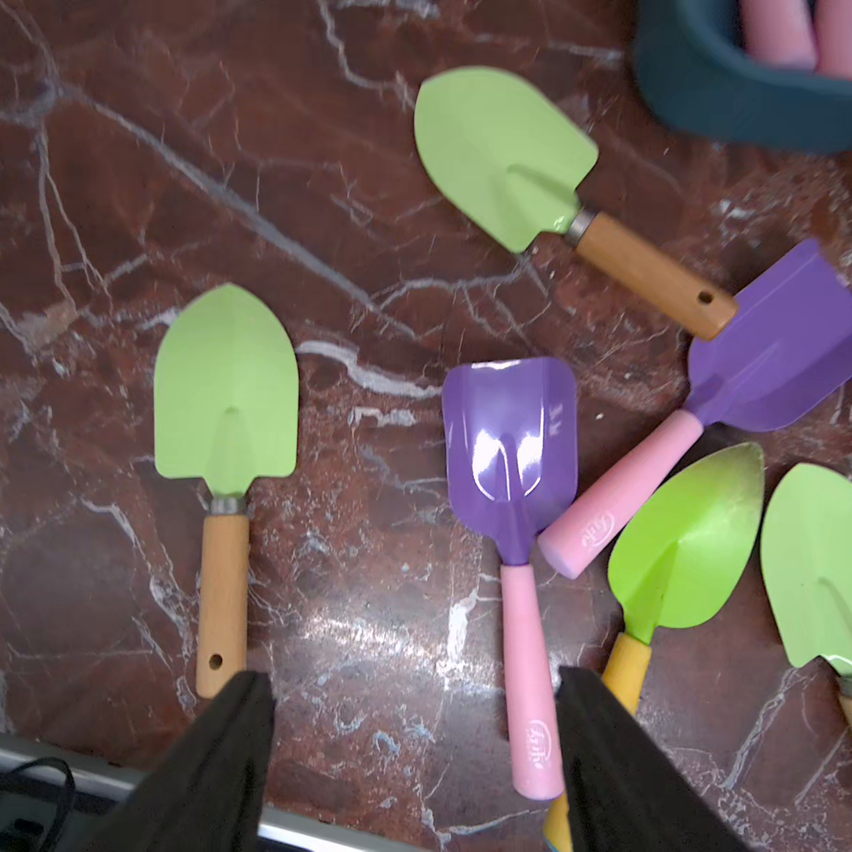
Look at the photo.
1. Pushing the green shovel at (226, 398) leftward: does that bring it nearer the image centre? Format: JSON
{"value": "no"}
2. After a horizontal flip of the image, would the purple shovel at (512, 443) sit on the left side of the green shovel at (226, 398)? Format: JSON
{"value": "yes"}
